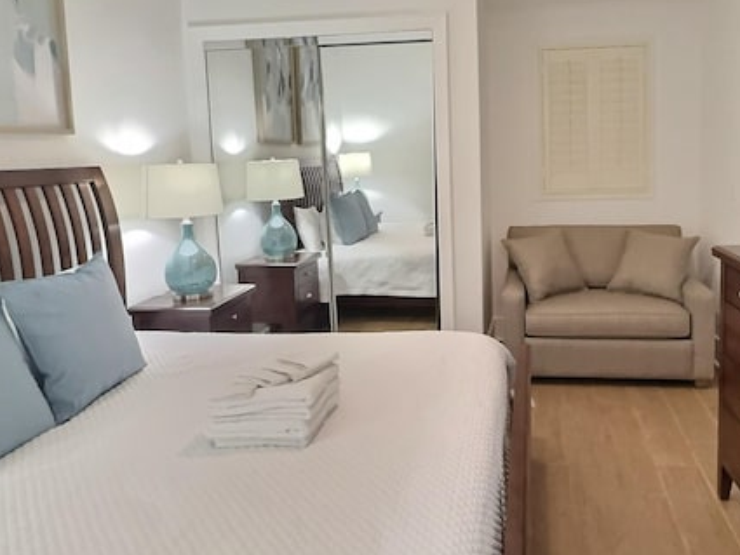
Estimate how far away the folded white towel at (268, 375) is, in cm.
167.7
